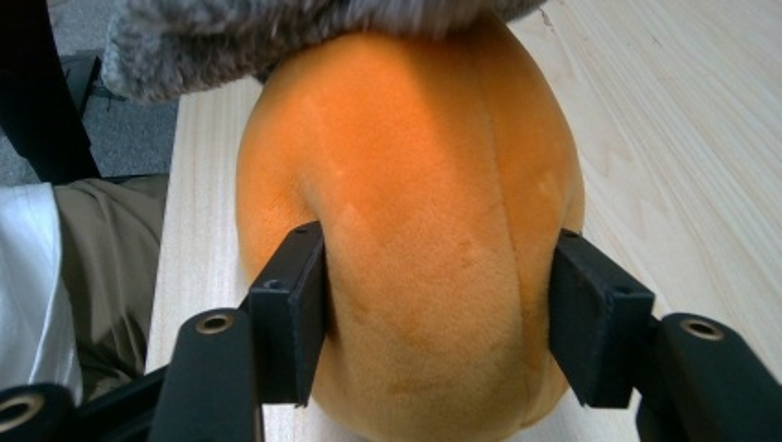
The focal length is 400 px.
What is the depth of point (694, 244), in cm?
20.8
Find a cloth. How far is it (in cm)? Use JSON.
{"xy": [305, 32], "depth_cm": 8.4}
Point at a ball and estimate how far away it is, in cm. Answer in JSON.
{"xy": [415, 249], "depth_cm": 7.4}
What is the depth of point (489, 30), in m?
0.086
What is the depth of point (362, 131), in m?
0.078
